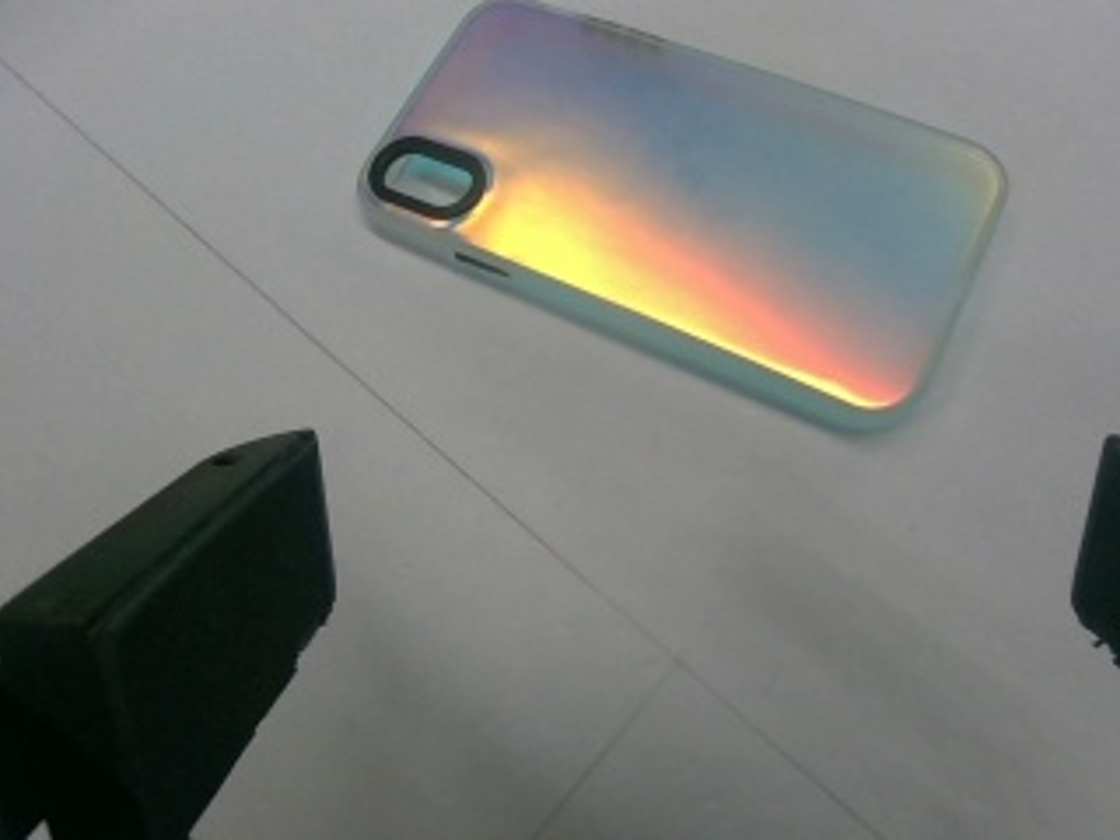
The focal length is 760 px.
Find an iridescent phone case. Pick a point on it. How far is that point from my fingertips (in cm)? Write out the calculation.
Where the fingertips would meet: pixel (689, 463), depth ≈ 11.2 cm
Iridescent phone case: pixel (736, 218), depth ≈ 18.1 cm
Ahead = object depth - fingertip depth = 18.1 - 11.2 = 6.9 cm
Right of the fingertips ≈ 1.7 cm
Down from the fingertips ≈ -5.4 cm
Distance = √(ahead² + right² + down²) = √(6.9² + 1.7² + (-5.4)²) = 8.9 cm
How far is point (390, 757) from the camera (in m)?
0.153
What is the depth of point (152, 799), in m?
0.061
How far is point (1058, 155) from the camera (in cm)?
18.2
